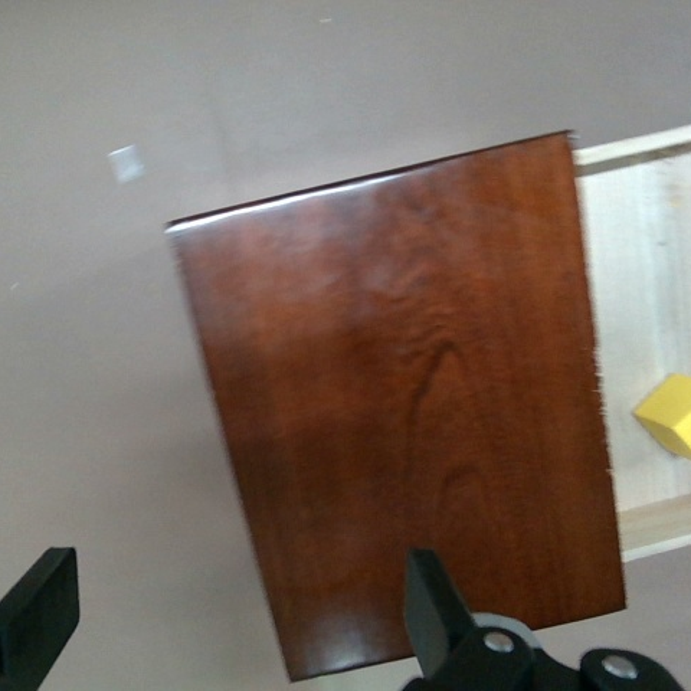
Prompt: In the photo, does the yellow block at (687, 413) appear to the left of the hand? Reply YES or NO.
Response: NO.

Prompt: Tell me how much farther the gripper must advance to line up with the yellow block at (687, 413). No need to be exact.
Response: 26 cm in the pointing direction.

